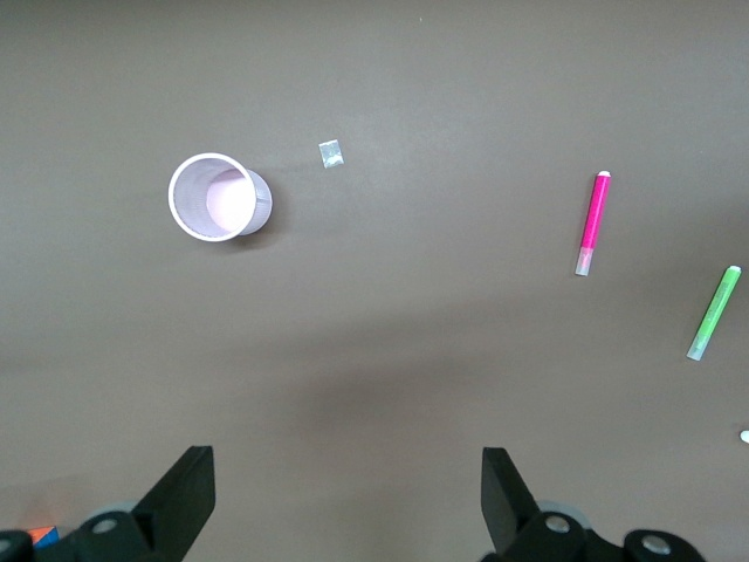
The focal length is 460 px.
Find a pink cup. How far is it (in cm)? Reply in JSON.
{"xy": [219, 197], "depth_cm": 54.9}
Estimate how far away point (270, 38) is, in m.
0.533
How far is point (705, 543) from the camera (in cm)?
64.1
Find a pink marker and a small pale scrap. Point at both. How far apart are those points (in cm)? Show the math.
Pink marker: pixel (593, 223), depth ≈ 56.5 cm
Small pale scrap: pixel (331, 152), depth ≈ 55.3 cm
Gap in the image plane ≈ 33.7 cm
Depth gap = 56.5 - 55.3 = 1.2 cm
Straight-line distance = √(gap in the image plane² + depth gap²) = √(33.7² + 1.2²) = 33.7 cm
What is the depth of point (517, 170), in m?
0.561
